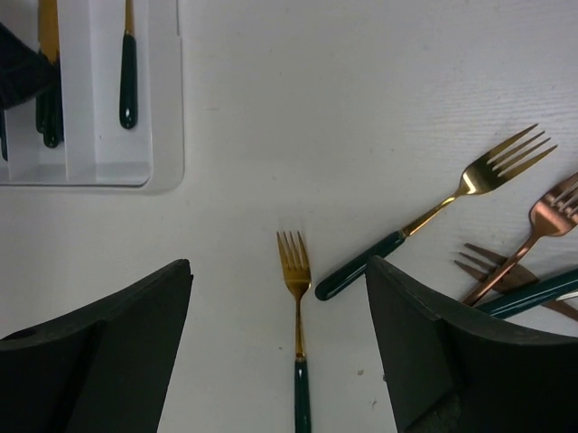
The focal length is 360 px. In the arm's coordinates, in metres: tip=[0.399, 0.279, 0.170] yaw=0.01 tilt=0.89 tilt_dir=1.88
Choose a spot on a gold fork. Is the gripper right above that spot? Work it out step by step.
Gold fork: at (500, 164)
Where the gripper would land: (346, 236)
Offset right in the picture ≈ 0.107 m
Offset up in the picture ≈ 0.050 m
Picture right, in the arm's axes = (cos(yaw), sin(yaw)) = (cos(0.01), sin(0.01)) = (1.000, 0.010)
Picture up, in the arm's axes = (-sin(yaw), cos(yaw)) = (-0.010, 1.000)
Move = offset right × picture right + offset up × picture up = 0.107 × (1.000, 0.010) + 0.050 × (-0.010, 1.000) = (0.106, 0.051) m
Goal = tip + move = (0.399, 0.279) + (0.106, 0.051) = (0.505, 0.330) m
Length of the move = √(0.106² + 0.051²) = 0.118 m
Lined up (within 0.02 m)? 0.118 ≥ 0.02, so no
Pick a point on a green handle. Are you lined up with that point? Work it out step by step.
Green handle: at (352, 271)
Where the gripper would land: (346, 236)
Offset right in the picture ≈ 0.006 m
Offset up in the picture ≈ -0.026 m
Picture right, in the arm's axes = (cos(yaw), sin(yaw)) = (cos(0.01), sin(0.01)) = (1.000, 0.010)
Picture up, in the arm's axes = (-sin(yaw), cos(yaw)) = (-0.010, 1.000)
Move = offset right × picture right + offset up × picture up = 0.006 × (1.000, 0.010) + (-0.026) × (-0.010, 1.000) = (0.006, -0.026) m
Goal = tip + move = (0.399, 0.279) + (0.006, -0.026) = (0.405, 0.253) m
Length of the move = √(0.006² + (-0.026)²) = 0.027 m
Lined up (within 0.02 m)? 0.027 ≥ 0.02, so no
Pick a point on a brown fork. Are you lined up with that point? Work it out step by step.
Brown fork: at (518, 275)
Where the gripper would land: (346, 236)
Offset right in the picture ≈ 0.118 m
Offset up in the picture ≈ -0.025 m
Picture right, in the arm's axes = (cos(yaw), sin(yaw)) = (cos(0.01), sin(0.01)) = (1.000, 0.010)
Picture up, in the arm's axes = (-sin(yaw), cos(yaw)) = (-0.010, 1.000)
Move = offset right × picture right + offset up × picture up = 0.118 × (1.000, 0.010) + (-0.025) × (-0.010, 1.000) = (0.118, -0.024) m
Goal = tip + move = (0.399, 0.279) + (0.118, -0.024) = (0.517, 0.255) m
Length of the move = √(0.118² + (-0.024)²) = 0.120 m
Lined up (within 0.02 m)? 0.120 ≥ 0.02, so no
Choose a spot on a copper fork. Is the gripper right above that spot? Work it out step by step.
Copper fork: at (553, 214)
Where the gripper would land: (346, 236)
Offset right in the picture ≈ 0.136 m
Offset up in the picture ≈ 0.017 m
Picture right, in the arm's axes = (cos(yaw), sin(yaw)) = (cos(0.01), sin(0.01)) = (1.000, 0.010)
Picture up, in the arm's axes = (-sin(yaw), cos(yaw)) = (-0.010, 1.000)
Move = offset right × picture right + offset up × picture up = 0.136 × (1.000, 0.010) + 0.017 × (-0.010, 1.000) = (0.136, 0.018) m
Goal = tip + move = (0.399, 0.279) + (0.136, 0.018) = (0.535, 0.297) m
Length of the move = √(0.136² + 0.018²) = 0.137 m
Lined up (within 0.02 m)? 0.137 ≥ 0.02, so no
